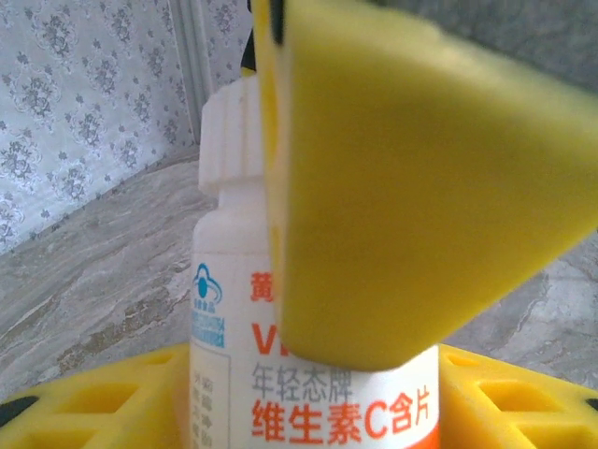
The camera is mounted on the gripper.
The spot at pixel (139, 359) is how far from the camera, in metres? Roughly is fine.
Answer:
Roughly 0.08 metres
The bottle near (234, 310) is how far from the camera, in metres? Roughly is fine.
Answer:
Roughly 0.05 metres
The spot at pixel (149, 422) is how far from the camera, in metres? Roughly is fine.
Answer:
Roughly 0.07 metres
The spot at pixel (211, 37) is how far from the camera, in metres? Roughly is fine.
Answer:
Roughly 0.70 metres
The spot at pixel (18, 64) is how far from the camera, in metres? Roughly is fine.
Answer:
Roughly 0.45 metres
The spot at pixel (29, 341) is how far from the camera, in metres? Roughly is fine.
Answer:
Roughly 0.36 metres
